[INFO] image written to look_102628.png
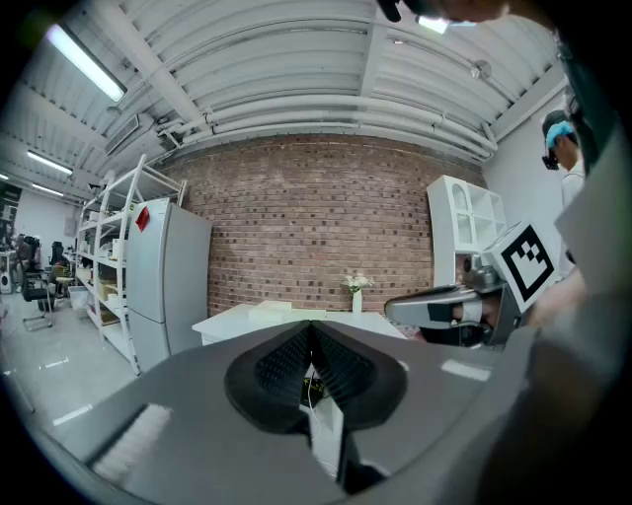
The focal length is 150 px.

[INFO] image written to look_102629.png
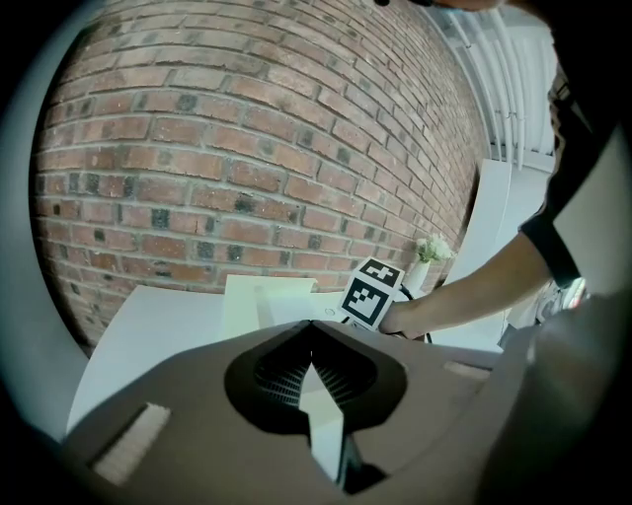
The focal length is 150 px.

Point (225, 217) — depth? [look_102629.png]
About 0.9 ft
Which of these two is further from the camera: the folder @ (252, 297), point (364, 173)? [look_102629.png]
Point (364, 173)
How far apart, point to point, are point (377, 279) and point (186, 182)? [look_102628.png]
About 7.6 ft
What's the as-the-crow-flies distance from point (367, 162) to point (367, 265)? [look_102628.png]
About 3.4 ft
